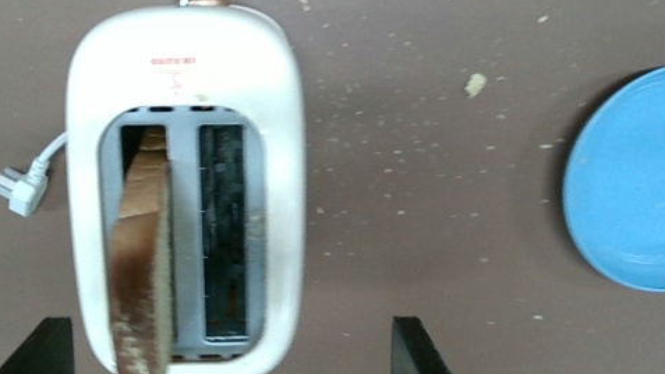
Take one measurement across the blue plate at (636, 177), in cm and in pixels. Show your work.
Physical size ≈ 18.2 cm
Edge pixels: (636, 80), (636, 288)
Apparent size = 288 - 80 = 208 px
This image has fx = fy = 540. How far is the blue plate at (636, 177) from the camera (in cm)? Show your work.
Distance from the camera = focal length · physical size / apparent size = 540 · 18.2 / 208 = 47.2 cm
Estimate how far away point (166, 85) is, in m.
0.280
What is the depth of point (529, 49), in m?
0.443
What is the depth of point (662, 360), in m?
0.502
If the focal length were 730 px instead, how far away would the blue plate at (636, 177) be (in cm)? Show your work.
Distance from the camera = focal length · physical size / apparent size = 730 · 18.2 / 208 = 63.9 cm
